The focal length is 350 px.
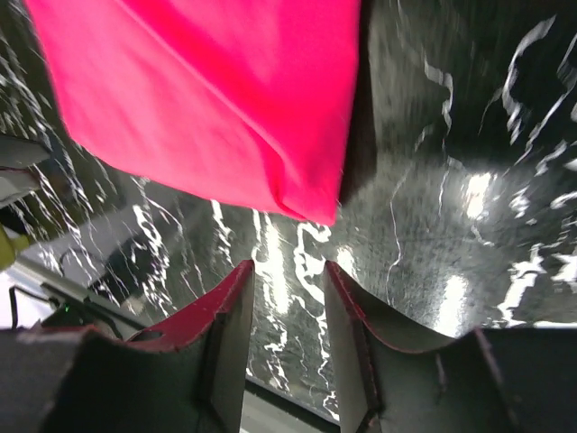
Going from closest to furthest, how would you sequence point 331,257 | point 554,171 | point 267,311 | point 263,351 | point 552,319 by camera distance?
point 554,171, point 552,319, point 331,257, point 267,311, point 263,351

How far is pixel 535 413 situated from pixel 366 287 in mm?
199

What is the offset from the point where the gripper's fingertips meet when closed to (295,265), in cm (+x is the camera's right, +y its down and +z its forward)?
(0.4, 1.2, 10.0)

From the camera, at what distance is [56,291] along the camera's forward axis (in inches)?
23.96

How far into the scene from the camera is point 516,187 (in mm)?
147

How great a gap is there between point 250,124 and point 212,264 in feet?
0.58

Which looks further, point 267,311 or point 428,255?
point 267,311

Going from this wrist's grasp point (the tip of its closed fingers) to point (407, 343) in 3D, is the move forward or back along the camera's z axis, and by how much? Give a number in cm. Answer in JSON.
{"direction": "back", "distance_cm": 8.5}

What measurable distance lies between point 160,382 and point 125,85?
193mm

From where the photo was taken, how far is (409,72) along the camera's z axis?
0.472 feet

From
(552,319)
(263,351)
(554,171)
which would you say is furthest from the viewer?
(263,351)

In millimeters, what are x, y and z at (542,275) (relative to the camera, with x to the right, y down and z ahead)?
(116, 26, 162)

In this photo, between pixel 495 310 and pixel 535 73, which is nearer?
pixel 535 73

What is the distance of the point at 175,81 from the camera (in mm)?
178

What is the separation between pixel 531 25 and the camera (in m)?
0.12

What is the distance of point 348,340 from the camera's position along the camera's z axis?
0.282 ft

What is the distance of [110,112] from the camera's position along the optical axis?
21.7 centimetres

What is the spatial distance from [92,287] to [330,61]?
0.50 meters

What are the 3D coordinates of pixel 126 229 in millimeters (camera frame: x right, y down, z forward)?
(-165, 9, 350)

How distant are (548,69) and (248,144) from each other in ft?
0.40

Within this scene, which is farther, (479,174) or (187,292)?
(187,292)

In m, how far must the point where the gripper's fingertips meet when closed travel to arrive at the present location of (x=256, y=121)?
0.06

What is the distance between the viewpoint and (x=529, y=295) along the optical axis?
17.1cm

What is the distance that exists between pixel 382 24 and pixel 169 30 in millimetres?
92

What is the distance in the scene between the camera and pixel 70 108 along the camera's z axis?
0.781ft

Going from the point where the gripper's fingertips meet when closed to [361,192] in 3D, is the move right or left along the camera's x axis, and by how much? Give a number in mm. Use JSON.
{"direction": "right", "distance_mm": 39}

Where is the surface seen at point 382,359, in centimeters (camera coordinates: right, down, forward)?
(1.4, 2.2, 5.4)
